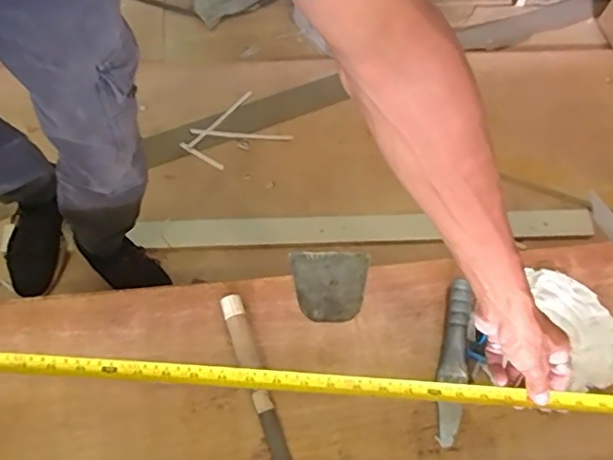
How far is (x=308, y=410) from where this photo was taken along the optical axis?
67.9 centimetres

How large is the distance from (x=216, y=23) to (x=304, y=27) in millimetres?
219

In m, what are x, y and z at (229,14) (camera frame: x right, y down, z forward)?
(-0.190, -0.532, 1.393)

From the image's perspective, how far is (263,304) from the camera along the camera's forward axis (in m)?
0.732

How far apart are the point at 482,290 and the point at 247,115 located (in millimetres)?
911

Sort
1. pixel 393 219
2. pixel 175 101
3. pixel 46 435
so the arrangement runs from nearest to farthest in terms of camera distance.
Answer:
1. pixel 46 435
2. pixel 393 219
3. pixel 175 101

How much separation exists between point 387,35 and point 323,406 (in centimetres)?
49.6

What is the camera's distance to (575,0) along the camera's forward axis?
1.582 metres

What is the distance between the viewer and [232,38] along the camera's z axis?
1441mm

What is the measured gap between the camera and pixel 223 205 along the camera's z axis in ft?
3.964

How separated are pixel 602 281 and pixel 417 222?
42.2 centimetres

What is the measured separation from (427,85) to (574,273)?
0.545m

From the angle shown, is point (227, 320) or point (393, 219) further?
point (393, 219)

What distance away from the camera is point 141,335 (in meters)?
0.704

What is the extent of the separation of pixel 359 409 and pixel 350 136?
0.720m

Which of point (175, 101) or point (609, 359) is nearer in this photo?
point (609, 359)

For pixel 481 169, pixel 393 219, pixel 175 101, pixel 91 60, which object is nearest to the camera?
pixel 481 169

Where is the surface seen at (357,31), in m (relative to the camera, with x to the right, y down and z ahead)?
(0.027, -0.104, 0.296)

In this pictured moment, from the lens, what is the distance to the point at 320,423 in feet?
2.211

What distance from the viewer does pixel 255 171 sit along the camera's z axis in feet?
4.047

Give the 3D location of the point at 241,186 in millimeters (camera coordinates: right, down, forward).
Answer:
(-140, -94, 1215)

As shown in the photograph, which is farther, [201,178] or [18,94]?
[18,94]

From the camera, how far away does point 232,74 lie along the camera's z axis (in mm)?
1343
